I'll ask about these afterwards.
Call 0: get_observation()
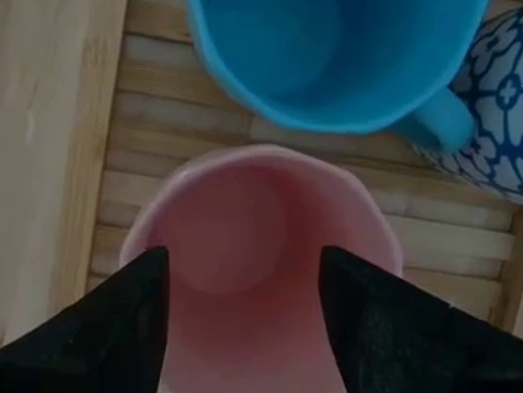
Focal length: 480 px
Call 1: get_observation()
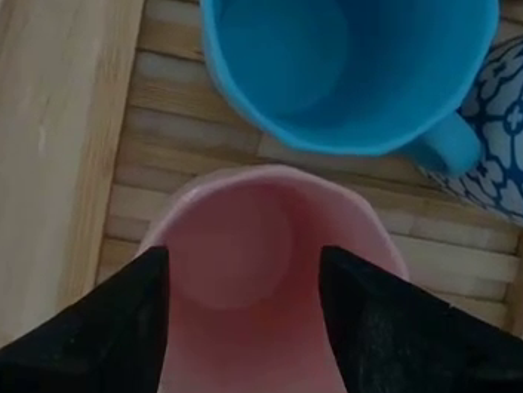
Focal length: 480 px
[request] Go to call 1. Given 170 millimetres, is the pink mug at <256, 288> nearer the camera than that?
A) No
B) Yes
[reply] A
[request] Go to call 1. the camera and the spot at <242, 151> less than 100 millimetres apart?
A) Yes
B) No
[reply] B
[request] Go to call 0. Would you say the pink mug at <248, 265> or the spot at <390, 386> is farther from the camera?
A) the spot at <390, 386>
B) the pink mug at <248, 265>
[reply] B
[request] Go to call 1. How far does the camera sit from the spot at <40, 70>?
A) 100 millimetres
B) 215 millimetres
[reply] B
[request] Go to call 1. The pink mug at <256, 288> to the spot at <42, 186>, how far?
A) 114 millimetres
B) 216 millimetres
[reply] A
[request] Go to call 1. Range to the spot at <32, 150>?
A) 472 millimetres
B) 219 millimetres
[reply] B
